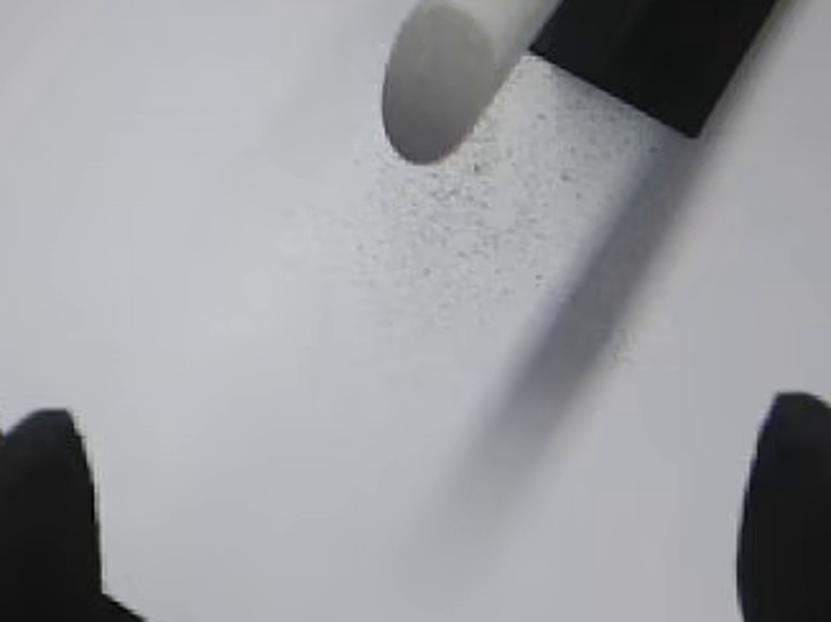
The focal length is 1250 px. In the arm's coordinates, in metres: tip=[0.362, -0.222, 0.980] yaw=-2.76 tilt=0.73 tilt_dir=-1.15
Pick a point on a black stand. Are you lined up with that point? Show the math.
Black stand: pixel (664, 19)
Going straight down, the gripper lands at: (443, 586)
Offset right in the image ≈ 0.065 m
Offset up in the image ≈ 0.155 m
Image right, in the arm's axes = (cos(yaw), sin(yaw)) = (cos(-2.76), sin(-2.76)) = (-0.928, -0.372)
Image up, in the arm's axes = (-sin(yaw), cos(yaw)) = (0.372, -0.928)
Move = offset right × image right + offset up × image up = 0.065 × (-0.928, -0.372) + 0.155 × (0.372, -0.928) = (-0.003, -0.168) m
New position = tip + move = (0.362, -0.222) + (-0.003, -0.168) = (0.359, -0.390) m
Distance to move = √((-0.003)² + (-0.168)²) = 0.168 m
Lined up (within 0.02 m)? 0.168 ≥ 0.02, so no
